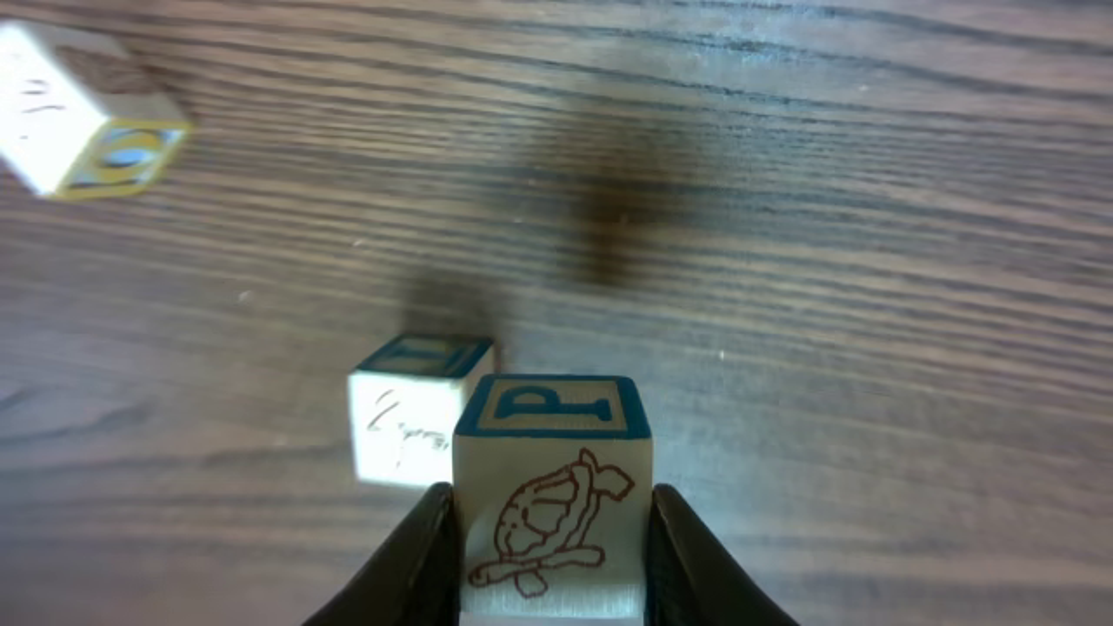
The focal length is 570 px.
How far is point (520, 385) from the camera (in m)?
0.107
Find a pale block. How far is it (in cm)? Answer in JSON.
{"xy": [553, 444], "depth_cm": 8.6}
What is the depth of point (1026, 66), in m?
0.123
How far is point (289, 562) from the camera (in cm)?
20.0
